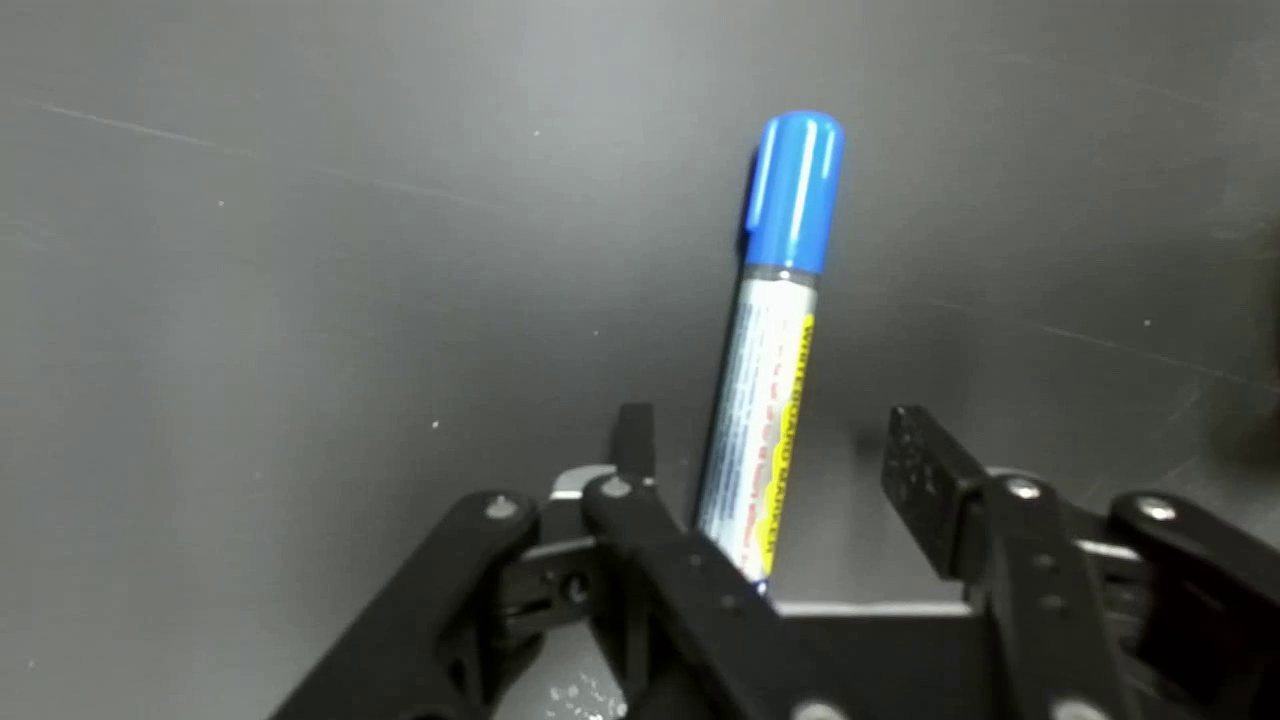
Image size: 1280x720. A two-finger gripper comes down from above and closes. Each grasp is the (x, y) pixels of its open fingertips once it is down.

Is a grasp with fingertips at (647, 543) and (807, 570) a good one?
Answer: No

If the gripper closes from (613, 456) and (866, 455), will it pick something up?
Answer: Yes

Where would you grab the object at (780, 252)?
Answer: [[683, 326], [844, 353]]

